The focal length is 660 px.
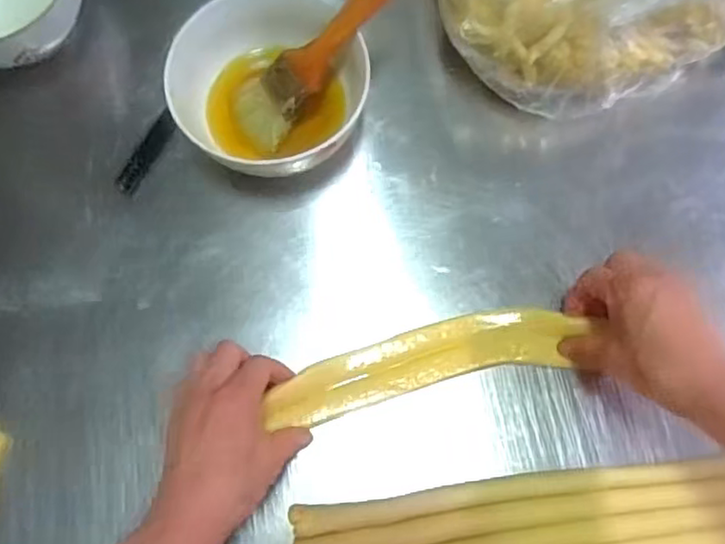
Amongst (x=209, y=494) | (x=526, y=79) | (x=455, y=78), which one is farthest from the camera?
(x=455, y=78)

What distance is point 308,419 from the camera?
1.564ft

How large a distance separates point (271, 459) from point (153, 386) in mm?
118

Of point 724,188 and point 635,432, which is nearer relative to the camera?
point 635,432

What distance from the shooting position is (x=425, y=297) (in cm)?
52.5

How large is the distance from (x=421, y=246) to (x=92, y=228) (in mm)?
264

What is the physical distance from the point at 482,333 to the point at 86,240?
318 millimetres

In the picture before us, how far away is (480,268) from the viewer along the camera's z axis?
52.7cm

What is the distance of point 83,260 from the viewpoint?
520mm

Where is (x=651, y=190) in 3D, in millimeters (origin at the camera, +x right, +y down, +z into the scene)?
(235, -66, 536)

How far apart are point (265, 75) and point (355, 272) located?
6.72 inches

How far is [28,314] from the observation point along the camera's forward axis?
1.671 ft

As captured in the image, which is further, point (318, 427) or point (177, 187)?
point (177, 187)

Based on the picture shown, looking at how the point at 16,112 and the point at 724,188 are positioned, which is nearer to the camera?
the point at 724,188

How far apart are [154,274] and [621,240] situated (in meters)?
0.376

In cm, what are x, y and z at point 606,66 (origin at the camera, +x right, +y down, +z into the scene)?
(18.8, -15.8, 50.7)

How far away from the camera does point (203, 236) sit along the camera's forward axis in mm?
529

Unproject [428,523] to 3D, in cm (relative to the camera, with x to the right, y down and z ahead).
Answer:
(4.6, 17.8, 46.6)

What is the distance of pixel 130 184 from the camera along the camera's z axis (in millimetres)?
537

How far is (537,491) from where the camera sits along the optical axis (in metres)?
0.471

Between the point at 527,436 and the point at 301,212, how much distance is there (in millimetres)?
249

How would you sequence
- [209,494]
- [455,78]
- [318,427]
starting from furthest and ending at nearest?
[455,78], [318,427], [209,494]

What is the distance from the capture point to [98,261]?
0.520 metres
